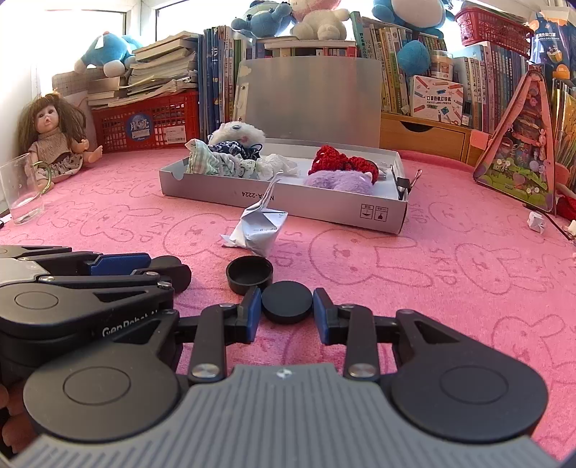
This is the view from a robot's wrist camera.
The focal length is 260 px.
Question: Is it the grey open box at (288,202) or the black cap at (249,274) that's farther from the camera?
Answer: grey open box

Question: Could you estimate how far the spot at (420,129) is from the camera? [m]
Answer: 0.496

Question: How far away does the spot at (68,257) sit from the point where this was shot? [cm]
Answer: 13.1

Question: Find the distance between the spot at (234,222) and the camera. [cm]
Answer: 26.9

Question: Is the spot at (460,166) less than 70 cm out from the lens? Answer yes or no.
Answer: yes

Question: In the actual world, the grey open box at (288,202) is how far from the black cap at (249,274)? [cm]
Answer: 10.4

